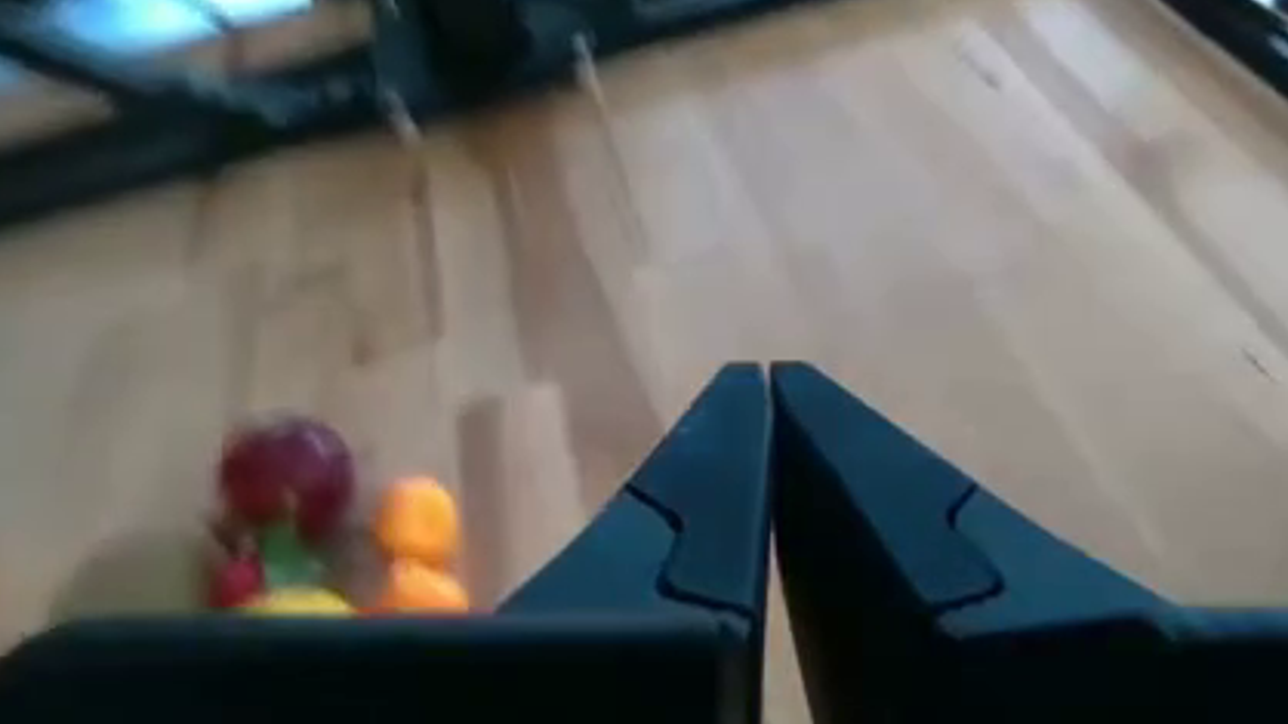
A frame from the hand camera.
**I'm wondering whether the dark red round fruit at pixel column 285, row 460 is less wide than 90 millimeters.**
yes

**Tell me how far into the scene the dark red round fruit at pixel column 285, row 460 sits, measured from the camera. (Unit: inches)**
14.1 inches

